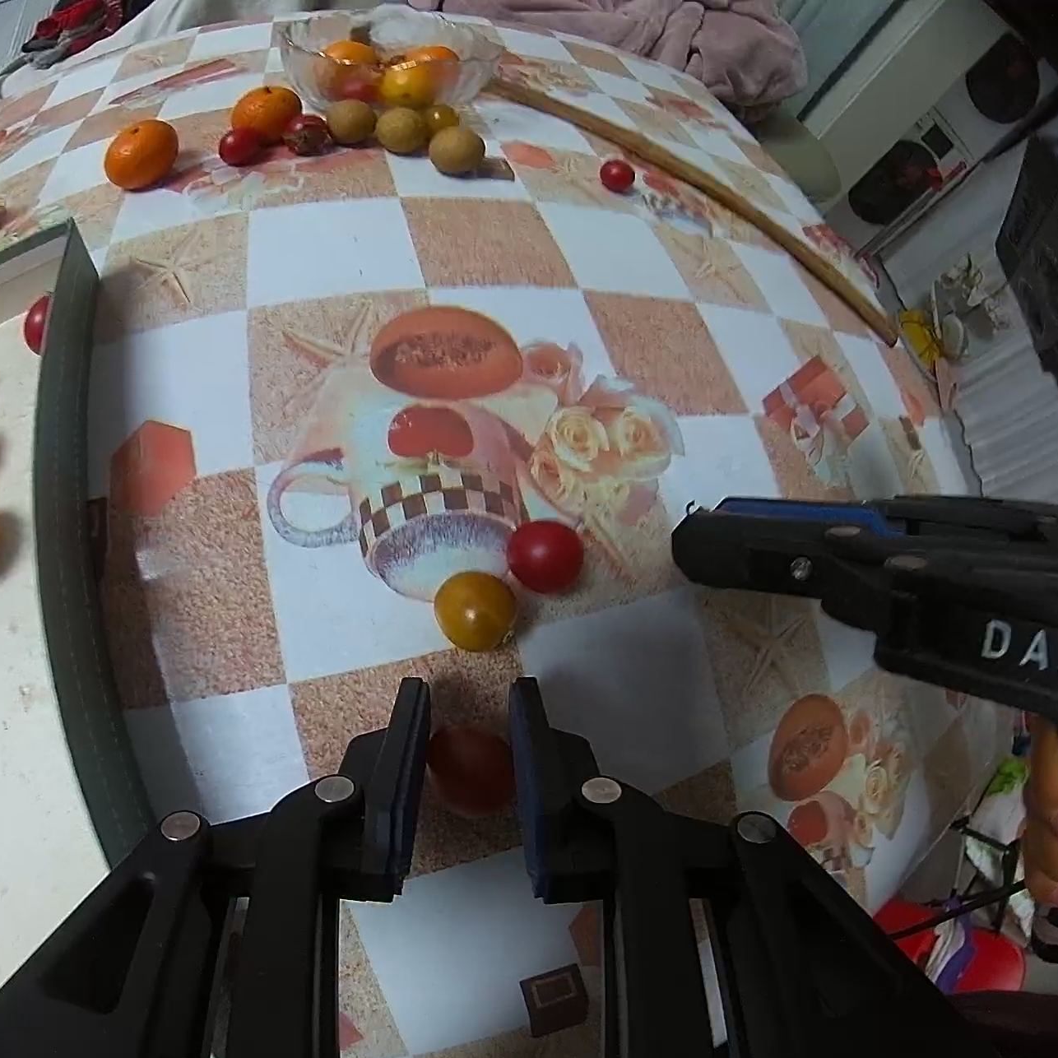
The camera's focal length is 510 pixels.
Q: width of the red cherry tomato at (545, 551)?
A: Probably around 2.2 cm.
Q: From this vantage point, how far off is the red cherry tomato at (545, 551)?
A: Around 13.8 cm.
